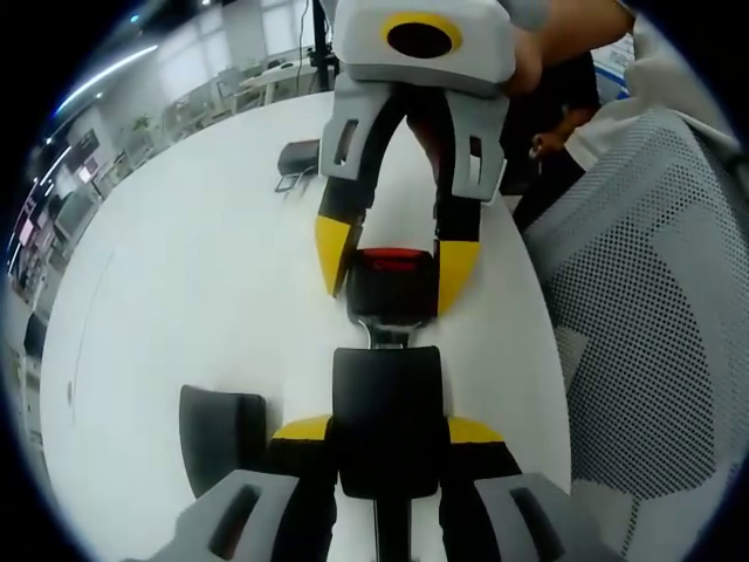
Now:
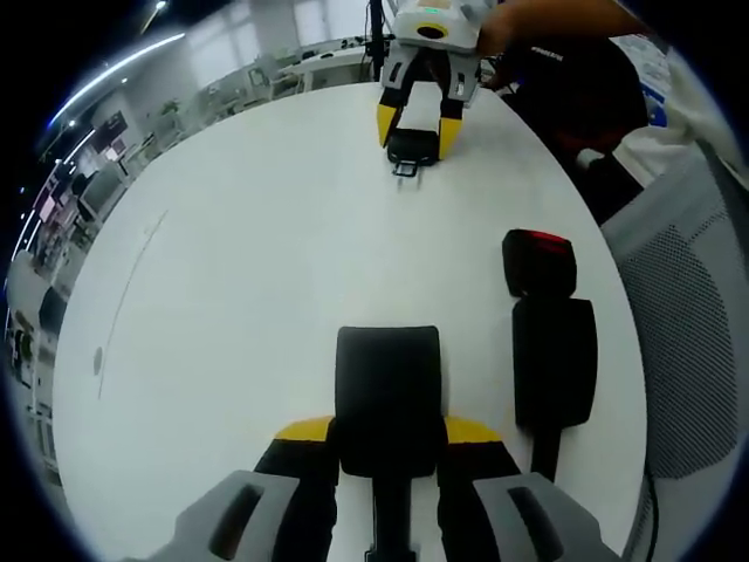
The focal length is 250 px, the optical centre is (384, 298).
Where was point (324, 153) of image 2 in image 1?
[224, 186]
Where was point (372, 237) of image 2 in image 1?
[233, 278]
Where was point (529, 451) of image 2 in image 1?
[370, 510]
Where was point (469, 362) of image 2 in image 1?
[297, 411]
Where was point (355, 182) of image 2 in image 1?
[236, 217]
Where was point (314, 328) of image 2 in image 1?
[183, 368]
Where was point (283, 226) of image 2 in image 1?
[176, 270]
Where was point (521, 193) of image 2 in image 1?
[410, 204]
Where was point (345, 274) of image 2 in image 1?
[207, 318]
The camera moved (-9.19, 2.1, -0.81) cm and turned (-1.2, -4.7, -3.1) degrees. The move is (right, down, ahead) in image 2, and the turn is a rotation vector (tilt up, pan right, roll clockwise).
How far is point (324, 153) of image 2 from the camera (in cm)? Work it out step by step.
Same point in image 1: (224, 186)
Lens distortion: too large to triangulate
Estimated depth ≈ 24.7 cm
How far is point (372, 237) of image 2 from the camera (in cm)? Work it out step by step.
Same point in image 1: (233, 278)
Lens distortion: too large to triangulate
Estimated depth ≈ 18.3 cm
